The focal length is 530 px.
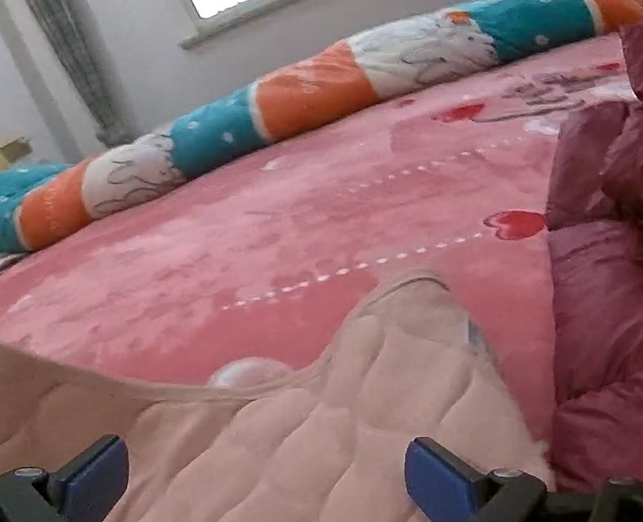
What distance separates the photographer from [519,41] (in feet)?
3.38

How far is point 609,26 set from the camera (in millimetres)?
1023

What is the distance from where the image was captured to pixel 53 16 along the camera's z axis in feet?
7.34

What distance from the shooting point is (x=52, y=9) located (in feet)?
7.29

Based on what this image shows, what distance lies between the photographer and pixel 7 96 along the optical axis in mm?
2205

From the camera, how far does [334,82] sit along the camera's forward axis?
113.2 cm

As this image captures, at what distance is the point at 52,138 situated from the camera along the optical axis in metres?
2.48

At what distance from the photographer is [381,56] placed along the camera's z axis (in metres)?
1.12

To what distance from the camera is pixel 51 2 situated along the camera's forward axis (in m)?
2.21
